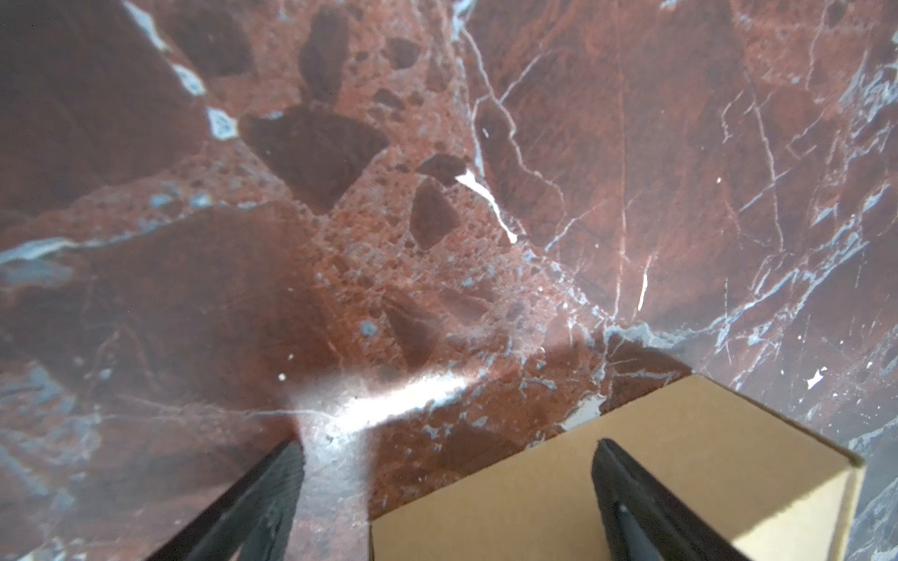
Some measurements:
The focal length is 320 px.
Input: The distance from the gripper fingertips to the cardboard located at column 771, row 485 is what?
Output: It measures 9.5 centimetres.
